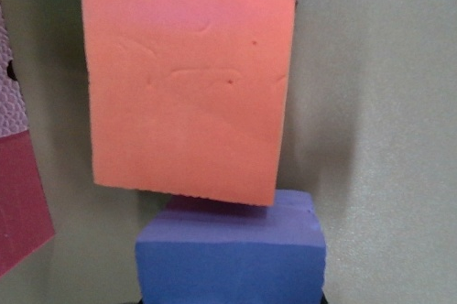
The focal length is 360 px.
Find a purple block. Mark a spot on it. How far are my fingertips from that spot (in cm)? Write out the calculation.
Where the fingertips would meet: pixel (239, 298), depth ≈ 16.4 cm
Purple block: pixel (232, 274), depth ≈ 10.6 cm
Ahead = object depth - fingertip depth = 10.6 - 16.4 = -5.8 cm
Right of the fingertips ≈ 0.1 cm
Down from the fingertips ≈ -2.9 cm
Straight-line distance = √(ahead² + right² + down²) = √((-5.8)² + 0.1² + (-2.9)²) = 6.5 cm
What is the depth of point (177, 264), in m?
0.105
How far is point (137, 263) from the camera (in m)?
0.105
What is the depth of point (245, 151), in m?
0.105
